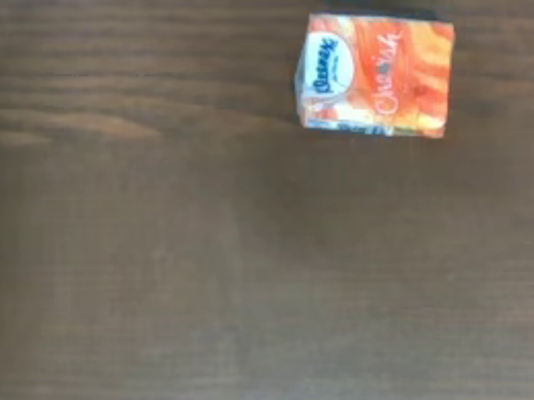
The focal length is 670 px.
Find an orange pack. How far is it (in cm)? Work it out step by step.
Pixel: (376, 58)
Endpoints: (300, 69), (448, 81)
Span in the image = sqrt((448 - 300)**2 + (81 - 69)**2) = 148 px
Physical span ~ 7.2 cm
Depth = focal length * physical span / span in the image = 670 * 7.2 / 148 = 32.6 cm
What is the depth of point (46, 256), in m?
0.352
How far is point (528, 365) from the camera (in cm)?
33.4
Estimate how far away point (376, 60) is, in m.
0.328
